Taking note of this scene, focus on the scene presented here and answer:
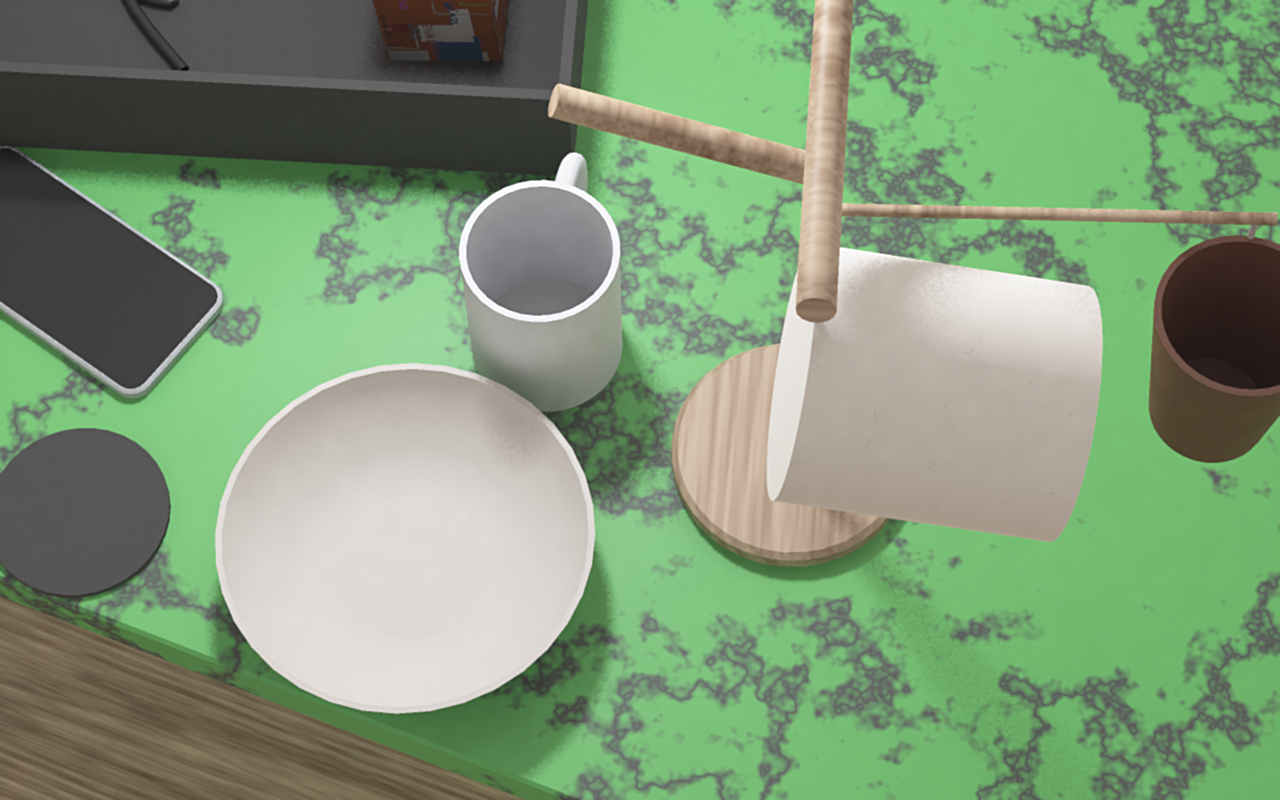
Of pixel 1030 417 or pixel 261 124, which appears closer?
pixel 1030 417

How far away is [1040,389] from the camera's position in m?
0.977

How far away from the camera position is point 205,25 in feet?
5.126

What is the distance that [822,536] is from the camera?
1420 mm

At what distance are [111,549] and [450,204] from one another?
252mm

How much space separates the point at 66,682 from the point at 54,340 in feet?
2.877

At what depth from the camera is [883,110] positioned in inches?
60.63

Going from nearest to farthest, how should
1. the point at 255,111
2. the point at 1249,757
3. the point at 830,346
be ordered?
the point at 830,346 < the point at 1249,757 < the point at 255,111

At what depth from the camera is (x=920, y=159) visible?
1527 mm

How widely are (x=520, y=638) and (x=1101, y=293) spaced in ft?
1.150

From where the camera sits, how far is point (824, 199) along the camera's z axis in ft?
3.196

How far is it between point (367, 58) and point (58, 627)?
90.6 centimetres

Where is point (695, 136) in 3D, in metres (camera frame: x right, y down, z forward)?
(0.022, -0.106, 1.175)

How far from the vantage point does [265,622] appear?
4.559ft

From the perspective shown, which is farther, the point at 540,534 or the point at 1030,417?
the point at 540,534

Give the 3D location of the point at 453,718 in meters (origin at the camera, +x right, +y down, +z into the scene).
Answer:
(-0.089, 0.152, 1.396)

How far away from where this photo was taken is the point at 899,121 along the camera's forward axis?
1.537m
